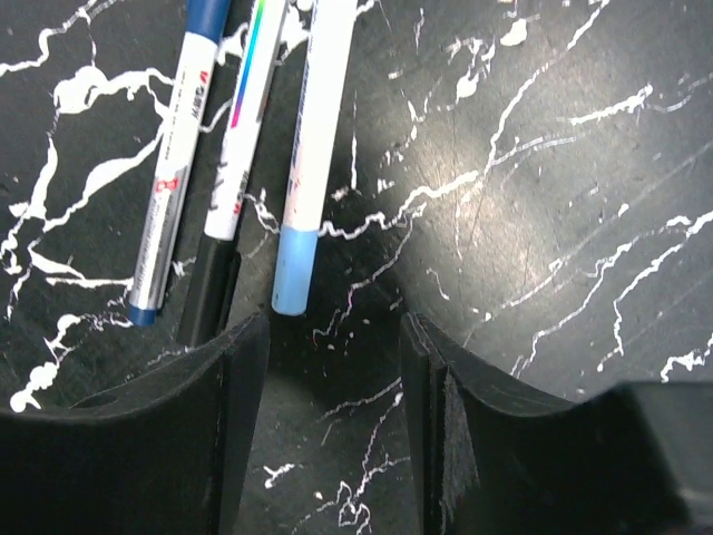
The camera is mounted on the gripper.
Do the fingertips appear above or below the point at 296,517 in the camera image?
In the camera image, the fingertips are above the point at 296,517.

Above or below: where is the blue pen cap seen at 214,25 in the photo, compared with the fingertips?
In the photo, the blue pen cap seen at 214,25 is above the fingertips.

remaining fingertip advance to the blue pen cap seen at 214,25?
6.4 cm ahead.

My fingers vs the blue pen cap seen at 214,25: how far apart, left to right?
My estimate is 3.6 cm left.

